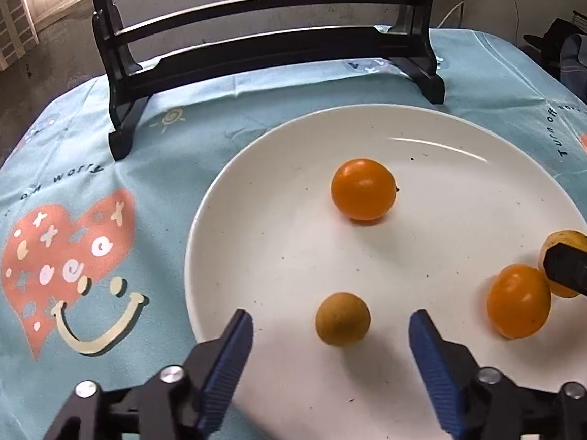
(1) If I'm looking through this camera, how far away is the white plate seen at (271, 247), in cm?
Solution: 18.5cm
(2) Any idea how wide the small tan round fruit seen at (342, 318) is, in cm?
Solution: 2.4cm
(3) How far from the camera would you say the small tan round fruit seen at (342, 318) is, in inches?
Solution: 5.1in
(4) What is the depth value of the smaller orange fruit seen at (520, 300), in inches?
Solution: 5.2in
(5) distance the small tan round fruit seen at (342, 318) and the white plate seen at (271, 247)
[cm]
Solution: 7.4cm
